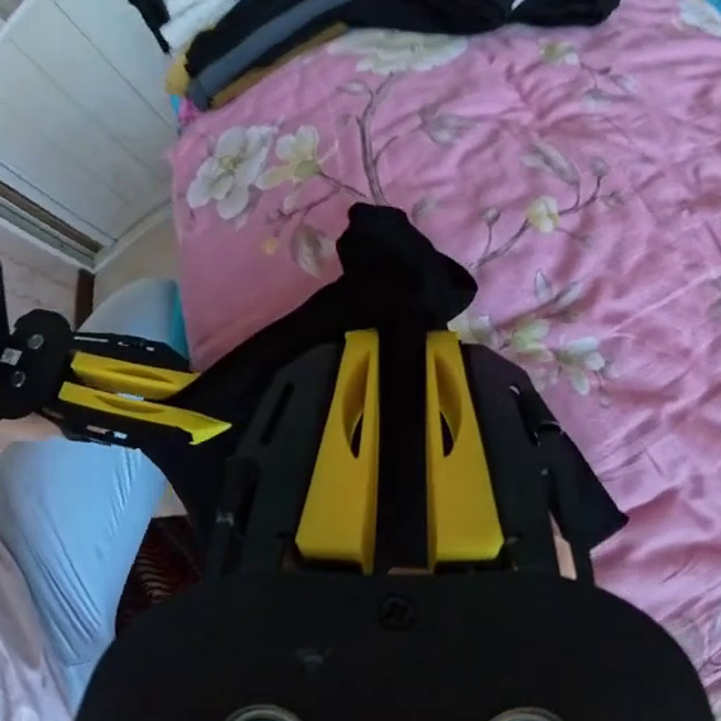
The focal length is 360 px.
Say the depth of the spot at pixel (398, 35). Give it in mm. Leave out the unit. 316
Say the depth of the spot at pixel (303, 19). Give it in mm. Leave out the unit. 328
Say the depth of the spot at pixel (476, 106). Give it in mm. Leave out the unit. 262
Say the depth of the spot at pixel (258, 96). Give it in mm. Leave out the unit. 347
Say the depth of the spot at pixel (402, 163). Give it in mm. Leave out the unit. 271
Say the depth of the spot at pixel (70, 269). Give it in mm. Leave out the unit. 1458
